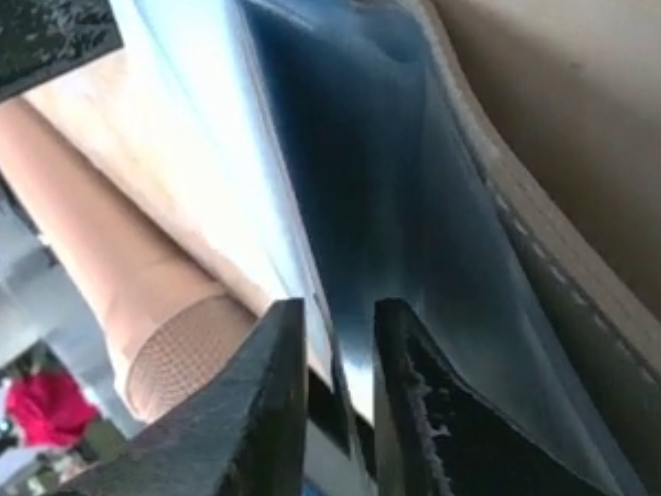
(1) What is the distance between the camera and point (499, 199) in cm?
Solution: 10.6 cm.
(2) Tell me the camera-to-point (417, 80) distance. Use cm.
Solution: 10.8 cm.
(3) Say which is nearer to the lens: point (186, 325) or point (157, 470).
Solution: Point (157, 470).
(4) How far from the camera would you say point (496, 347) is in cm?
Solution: 12.1 cm.
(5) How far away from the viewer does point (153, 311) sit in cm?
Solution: 27.1 cm.
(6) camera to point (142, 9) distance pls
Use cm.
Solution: 14.8 cm.
